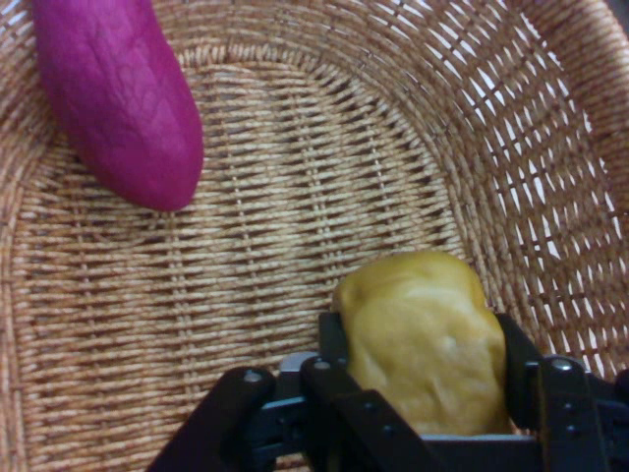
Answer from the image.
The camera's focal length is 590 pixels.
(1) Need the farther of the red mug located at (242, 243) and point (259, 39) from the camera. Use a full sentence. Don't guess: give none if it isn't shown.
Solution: none
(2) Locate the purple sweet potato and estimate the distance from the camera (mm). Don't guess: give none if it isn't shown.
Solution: (118, 98), 197mm
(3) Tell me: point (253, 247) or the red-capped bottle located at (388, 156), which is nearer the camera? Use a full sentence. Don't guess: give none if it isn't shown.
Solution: none
